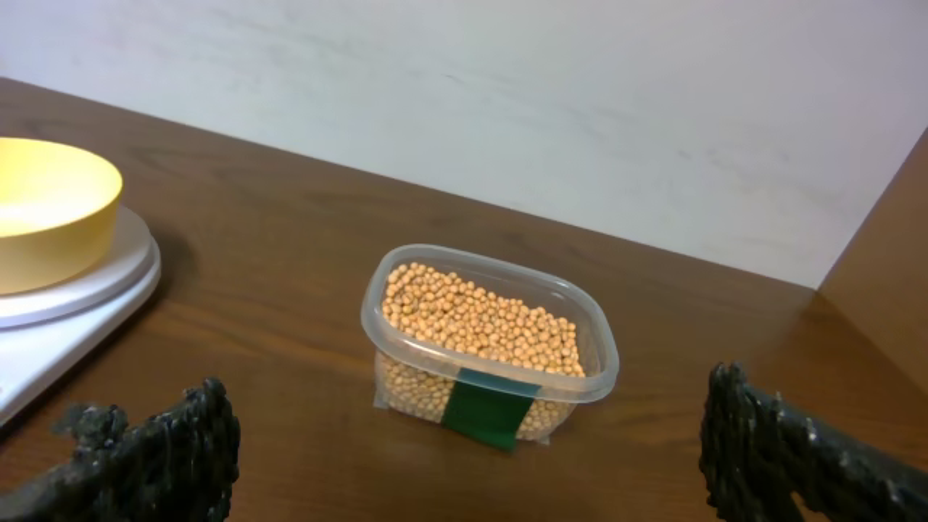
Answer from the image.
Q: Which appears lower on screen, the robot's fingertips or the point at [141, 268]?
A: In the photo, the robot's fingertips appear lower than the point at [141, 268].
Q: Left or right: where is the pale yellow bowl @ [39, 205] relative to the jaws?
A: That's left.
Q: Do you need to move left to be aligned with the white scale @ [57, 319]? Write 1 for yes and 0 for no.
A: 1
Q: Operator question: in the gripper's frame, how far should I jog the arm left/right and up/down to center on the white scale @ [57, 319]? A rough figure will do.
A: You'd move 23 centimetres left and 7 centimetres down.
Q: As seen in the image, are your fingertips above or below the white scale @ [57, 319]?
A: In the image, the fingertips are below the white scale @ [57, 319].
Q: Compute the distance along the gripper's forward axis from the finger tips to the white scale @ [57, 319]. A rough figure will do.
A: 15 centimetres along the approach axis.
